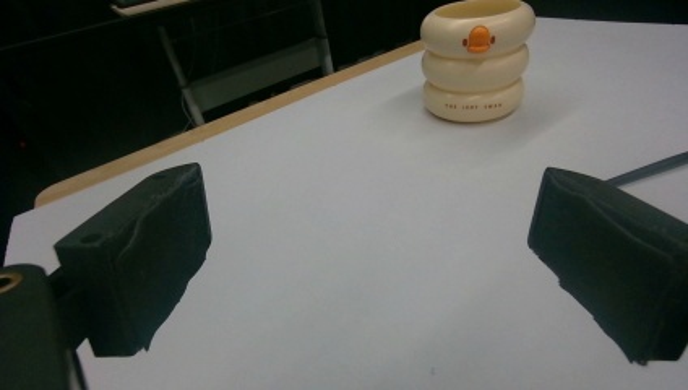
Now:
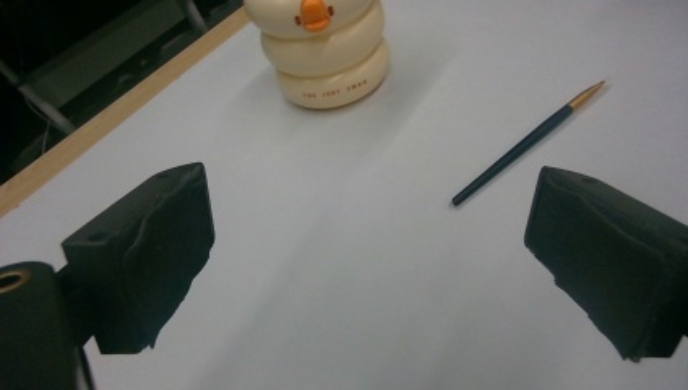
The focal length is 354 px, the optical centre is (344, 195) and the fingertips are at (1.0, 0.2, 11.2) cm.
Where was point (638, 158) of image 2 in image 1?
out of view
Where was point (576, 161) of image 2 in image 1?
out of view
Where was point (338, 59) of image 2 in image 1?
[483, 81]
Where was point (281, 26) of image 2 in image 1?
[448, 46]
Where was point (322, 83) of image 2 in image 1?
[463, 99]
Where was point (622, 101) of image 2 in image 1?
out of view
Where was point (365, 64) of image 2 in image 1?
[504, 92]
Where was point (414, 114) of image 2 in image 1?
[538, 138]
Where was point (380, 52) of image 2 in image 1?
[518, 86]
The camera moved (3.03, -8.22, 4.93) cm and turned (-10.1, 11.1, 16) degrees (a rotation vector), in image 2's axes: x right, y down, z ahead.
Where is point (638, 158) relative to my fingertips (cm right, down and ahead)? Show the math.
In image 1: out of view, so can't triangulate
Depth by eye ~ 20.9 cm
Right of the camera ~ 17.6 cm
Down from the camera ~ -2.2 cm
Offset = (right, down, depth) - fingertips = (17.6, -2.2, 20.9) - (1.0, 0.2, 11.2) = (16.6, -2.4, 9.7) cm
Would closing now pinch that exact spot? no
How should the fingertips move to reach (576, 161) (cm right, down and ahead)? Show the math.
In image 1: out of view, so can't triangulate
Depth by eye ~ 21.7 cm
Right of the camera ~ 14.4 cm
Down from the camera ~ -2.1 cm
Offset = (right, down, depth) - fingertips = (14.4, -2.1, 21.7) - (1.0, 0.2, 11.2) = (13.4, -2.3, 10.5) cm
Would closing now pinch that exact spot? no
